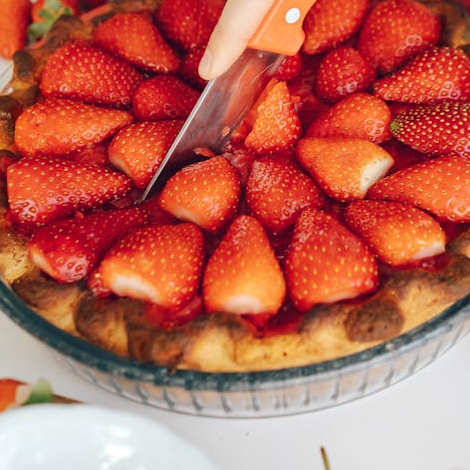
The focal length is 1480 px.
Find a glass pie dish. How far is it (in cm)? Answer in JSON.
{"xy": [256, 381], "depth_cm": 61.8}
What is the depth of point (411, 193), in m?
0.69
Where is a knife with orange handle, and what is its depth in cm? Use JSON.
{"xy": [260, 49], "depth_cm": 72.0}
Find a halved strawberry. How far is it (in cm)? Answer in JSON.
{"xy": [442, 188], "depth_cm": 69.0}
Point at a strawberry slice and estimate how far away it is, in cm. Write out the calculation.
Pixel: (58, 188)
Endpoints: (8, 192), (131, 183)
Apparent size = sqrt((131 - 8)**2 + (192 - 183)**2) = 123 px
True size ~ 5.9 cm
Depth = focal length * true size / apparent size = 1480 * 5.9 / 123 = 71.0 cm
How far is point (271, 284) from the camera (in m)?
0.65
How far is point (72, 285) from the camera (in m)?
0.66
